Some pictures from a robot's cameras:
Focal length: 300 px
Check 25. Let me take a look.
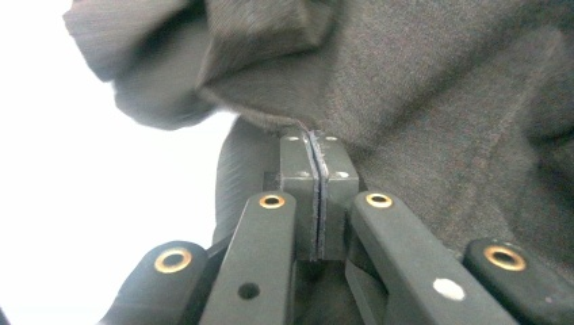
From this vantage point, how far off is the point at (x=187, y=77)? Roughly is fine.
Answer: 16 cm.
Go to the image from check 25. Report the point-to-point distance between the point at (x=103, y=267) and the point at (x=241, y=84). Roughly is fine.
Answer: 11 cm.
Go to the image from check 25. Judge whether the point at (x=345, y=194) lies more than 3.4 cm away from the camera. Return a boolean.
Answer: True
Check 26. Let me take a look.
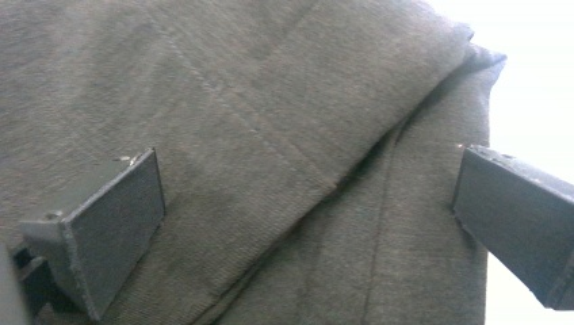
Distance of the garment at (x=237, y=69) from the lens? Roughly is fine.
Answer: 13 cm.
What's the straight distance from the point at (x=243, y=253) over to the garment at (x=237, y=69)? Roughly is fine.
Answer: 8 cm.
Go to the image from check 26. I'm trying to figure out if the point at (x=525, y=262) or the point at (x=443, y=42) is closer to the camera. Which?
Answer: The point at (x=525, y=262).
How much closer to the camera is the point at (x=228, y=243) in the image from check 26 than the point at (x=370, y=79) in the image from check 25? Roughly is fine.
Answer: 3 cm.
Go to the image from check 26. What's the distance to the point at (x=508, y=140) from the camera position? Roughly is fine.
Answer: 11 cm.
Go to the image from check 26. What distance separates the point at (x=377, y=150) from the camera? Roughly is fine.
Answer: 11 cm.
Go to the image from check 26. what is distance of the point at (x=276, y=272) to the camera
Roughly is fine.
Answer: 10 cm.
